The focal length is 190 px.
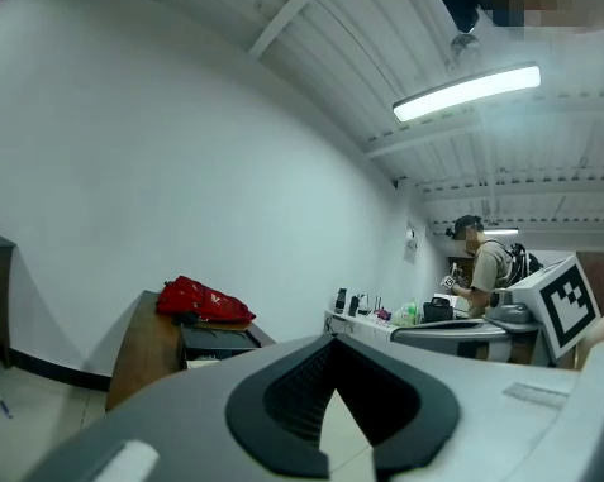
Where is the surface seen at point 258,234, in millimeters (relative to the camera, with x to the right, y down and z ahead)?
(-325, -48, 1437)

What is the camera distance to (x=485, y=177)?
80.75 inches

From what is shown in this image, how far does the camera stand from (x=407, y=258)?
257.0cm

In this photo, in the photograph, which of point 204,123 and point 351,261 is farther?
point 351,261

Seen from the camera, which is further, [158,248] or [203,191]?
[203,191]

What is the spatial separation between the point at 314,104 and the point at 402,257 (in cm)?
222.4

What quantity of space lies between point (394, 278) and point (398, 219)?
0.92 metres

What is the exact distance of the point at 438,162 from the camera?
220.6 cm

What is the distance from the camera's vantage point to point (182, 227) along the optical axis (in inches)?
44.17

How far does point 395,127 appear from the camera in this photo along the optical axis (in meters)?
1.93

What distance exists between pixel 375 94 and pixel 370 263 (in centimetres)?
196.5

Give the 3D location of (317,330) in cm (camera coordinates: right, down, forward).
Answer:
(13.7, 88.8, 177.0)

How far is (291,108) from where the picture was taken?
1.60 m

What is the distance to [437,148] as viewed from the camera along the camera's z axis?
1970mm

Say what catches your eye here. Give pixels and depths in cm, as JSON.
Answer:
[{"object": "bag", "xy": [205, 300], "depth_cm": 93.4}, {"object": "box", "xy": [215, 337], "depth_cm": 55.5}]

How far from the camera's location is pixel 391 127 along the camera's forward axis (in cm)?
195.2

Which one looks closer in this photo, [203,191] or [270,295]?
[203,191]

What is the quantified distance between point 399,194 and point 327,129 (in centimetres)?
164.5
